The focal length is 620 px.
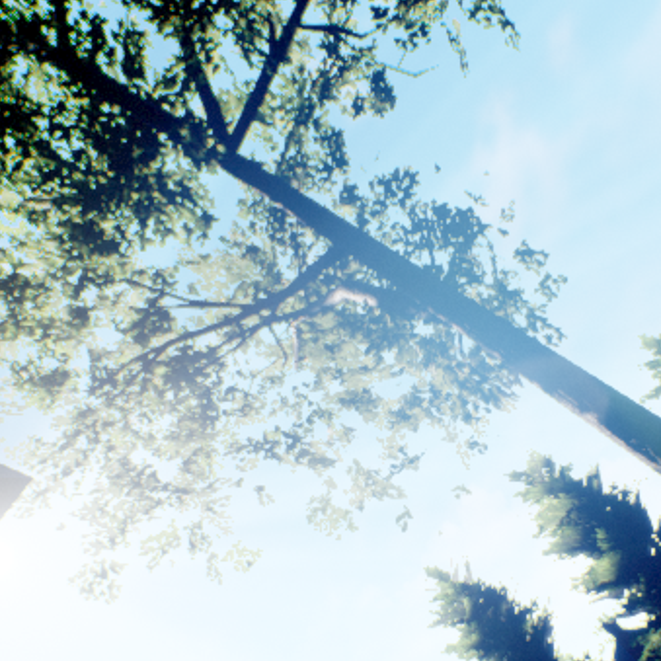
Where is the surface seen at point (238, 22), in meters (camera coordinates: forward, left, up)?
(13.16, 1.49, 5.48)

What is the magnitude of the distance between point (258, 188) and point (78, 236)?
3.52 metres

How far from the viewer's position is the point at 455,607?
2079cm

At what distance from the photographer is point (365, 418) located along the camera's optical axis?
14824 mm

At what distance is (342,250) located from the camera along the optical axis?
407 inches

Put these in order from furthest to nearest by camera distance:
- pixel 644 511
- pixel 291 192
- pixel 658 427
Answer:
pixel 644 511 > pixel 291 192 > pixel 658 427

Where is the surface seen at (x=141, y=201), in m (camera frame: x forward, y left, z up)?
(13.88, 3.58, 2.37)

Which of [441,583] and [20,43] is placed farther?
[441,583]

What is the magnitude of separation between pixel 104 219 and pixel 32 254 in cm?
169

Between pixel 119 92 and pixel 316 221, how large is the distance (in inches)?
152

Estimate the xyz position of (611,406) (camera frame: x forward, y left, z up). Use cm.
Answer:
(729, -352, -95)

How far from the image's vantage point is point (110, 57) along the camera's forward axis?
480 inches

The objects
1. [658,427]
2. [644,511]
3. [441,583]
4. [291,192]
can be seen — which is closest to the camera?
[658,427]

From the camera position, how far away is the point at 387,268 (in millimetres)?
9729

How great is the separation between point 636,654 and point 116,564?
39.4m

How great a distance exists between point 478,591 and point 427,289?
1522cm

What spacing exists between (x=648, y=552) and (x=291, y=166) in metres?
14.5

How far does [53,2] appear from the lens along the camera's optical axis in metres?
10.6

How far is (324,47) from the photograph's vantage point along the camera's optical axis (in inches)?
520

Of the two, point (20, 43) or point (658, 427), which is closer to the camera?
point (658, 427)

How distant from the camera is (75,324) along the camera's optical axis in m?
14.9

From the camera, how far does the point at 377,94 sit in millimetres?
12112
